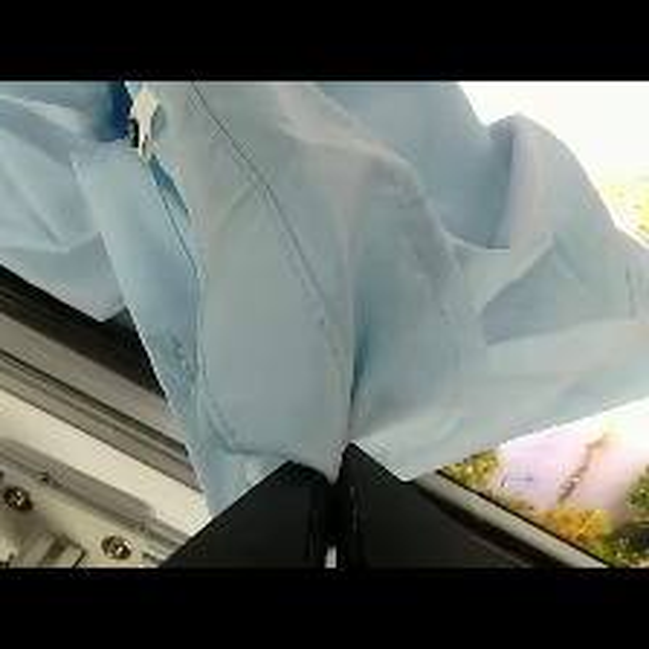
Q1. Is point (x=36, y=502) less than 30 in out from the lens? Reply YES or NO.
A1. YES

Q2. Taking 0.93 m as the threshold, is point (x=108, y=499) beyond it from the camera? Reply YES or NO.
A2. NO

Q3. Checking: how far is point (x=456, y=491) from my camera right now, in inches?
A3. roughly 15.7 in

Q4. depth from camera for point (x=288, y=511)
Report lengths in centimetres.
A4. roughly 12.3 cm

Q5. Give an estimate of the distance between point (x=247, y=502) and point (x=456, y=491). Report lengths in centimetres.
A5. roughly 29.8 cm

